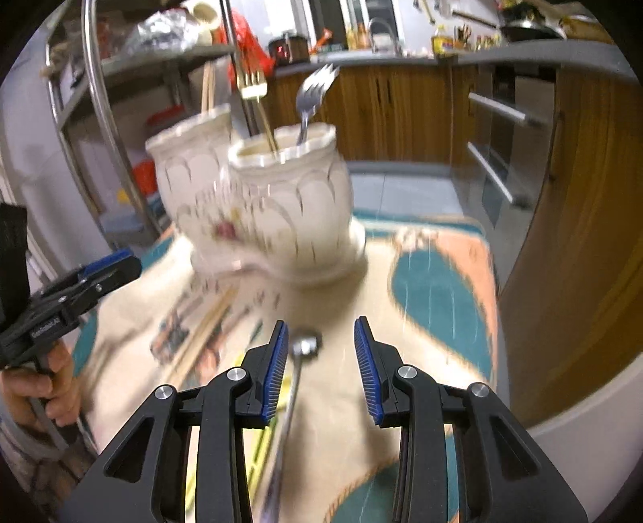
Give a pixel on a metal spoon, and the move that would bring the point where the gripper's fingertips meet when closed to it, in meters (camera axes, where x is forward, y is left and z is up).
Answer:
[297, 374], offset (0.028, 0.018, -0.037)

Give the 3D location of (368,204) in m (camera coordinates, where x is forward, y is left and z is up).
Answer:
(1.289, -0.251, 0.333)

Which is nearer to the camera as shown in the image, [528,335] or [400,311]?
[400,311]

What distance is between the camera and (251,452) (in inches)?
4.61

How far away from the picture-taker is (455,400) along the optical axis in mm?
65

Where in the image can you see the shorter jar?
[297, 205]

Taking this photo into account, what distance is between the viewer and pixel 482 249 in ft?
0.695

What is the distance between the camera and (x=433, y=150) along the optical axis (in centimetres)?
130.3

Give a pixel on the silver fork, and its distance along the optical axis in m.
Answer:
(316,86), 0.166 m

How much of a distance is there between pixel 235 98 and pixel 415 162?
1.164 meters

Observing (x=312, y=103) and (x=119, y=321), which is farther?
(x=119, y=321)

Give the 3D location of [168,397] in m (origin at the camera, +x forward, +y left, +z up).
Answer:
(0.060, 0.050, -0.042)

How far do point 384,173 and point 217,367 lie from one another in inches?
62.70

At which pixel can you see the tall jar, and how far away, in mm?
(188, 188), 163 mm

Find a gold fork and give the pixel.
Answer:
[252, 86]

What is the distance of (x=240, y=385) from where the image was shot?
72 mm

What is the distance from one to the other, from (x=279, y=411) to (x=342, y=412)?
40 mm

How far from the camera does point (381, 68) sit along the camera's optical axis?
103.3 centimetres

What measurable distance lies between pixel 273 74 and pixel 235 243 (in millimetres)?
1521

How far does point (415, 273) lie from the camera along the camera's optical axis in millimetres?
205

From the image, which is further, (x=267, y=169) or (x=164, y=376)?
(x=164, y=376)

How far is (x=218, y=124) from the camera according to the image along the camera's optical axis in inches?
6.04
